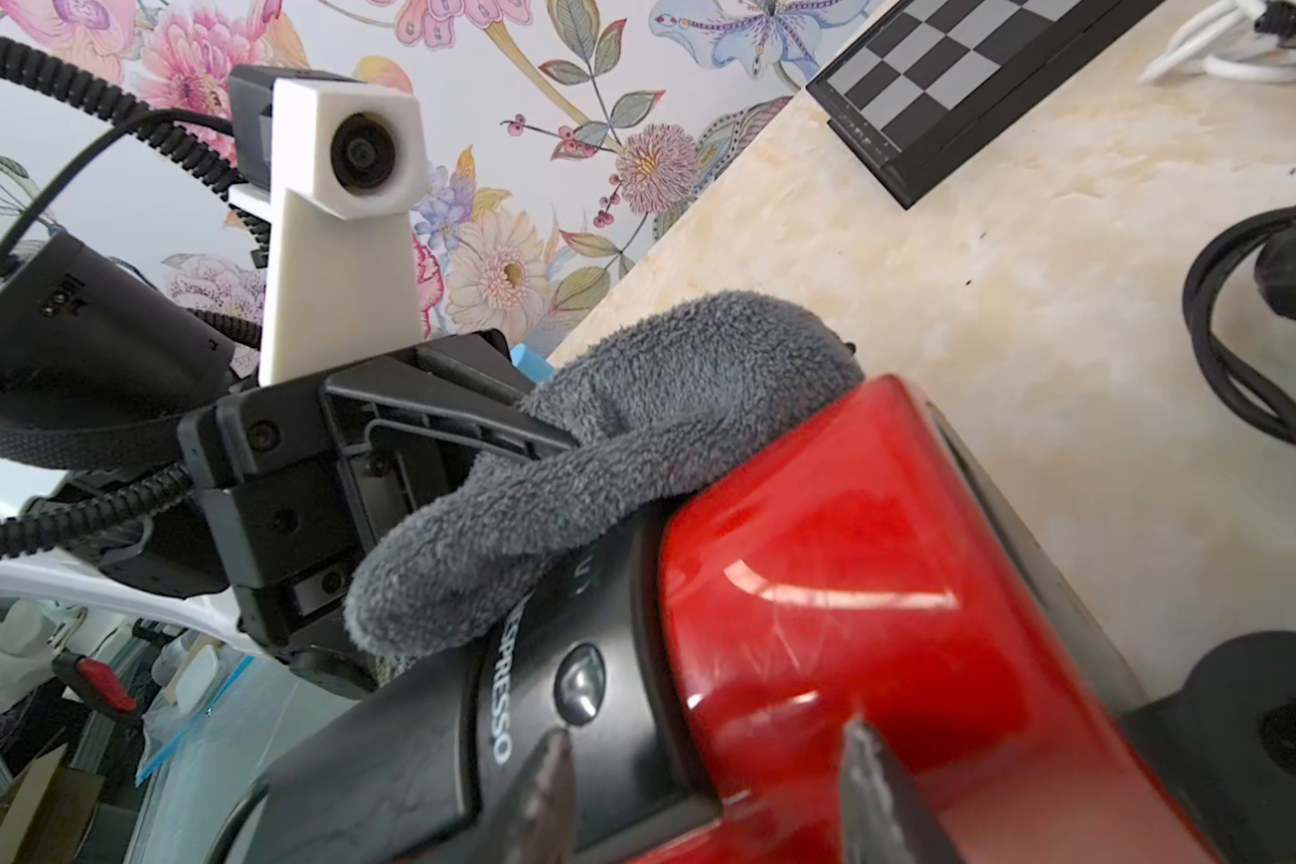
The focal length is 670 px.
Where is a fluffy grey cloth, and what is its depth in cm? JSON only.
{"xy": [720, 374], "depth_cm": 14.2}
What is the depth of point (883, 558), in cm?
10.4
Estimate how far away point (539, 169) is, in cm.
65.5
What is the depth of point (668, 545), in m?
0.124
